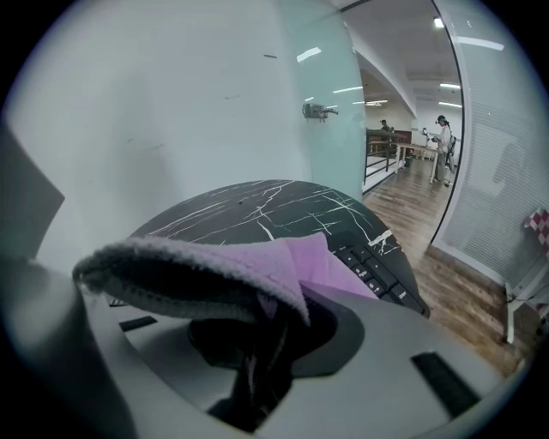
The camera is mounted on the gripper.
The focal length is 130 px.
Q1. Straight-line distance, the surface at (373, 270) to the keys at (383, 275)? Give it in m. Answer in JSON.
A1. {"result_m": 0.011}

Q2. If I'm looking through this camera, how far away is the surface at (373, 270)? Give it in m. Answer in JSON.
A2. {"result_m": 0.108}

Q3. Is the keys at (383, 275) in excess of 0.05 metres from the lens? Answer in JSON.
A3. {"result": true}

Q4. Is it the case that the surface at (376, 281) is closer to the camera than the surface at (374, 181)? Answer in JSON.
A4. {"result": true}

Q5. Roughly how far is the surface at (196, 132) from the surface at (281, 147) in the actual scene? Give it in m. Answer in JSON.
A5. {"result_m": 0.462}

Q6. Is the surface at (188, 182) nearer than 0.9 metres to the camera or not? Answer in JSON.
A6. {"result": true}

